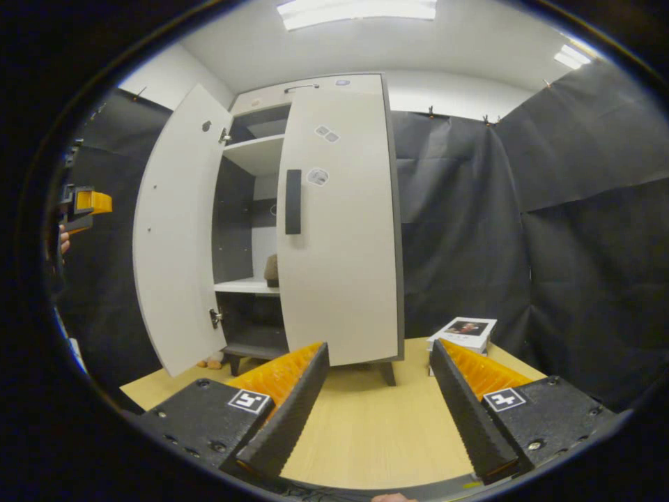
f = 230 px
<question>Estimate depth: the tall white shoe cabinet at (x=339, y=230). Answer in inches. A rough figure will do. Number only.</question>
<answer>19</answer>
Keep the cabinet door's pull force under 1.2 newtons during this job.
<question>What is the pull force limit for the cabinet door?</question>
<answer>1.2 newtons</answer>
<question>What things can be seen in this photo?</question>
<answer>A white cabinet with one door open, a brown object on its shelf, a small stack of books, black sheeting on the walls, ceiling lights, a wooden surface and gripper jaws with orange parts.</answer>
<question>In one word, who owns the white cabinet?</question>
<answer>Unknown</answer>
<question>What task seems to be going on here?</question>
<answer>A gripper seems to be working at a cabinet, perhaps opening or closing its door or handling an item inside.</answer>
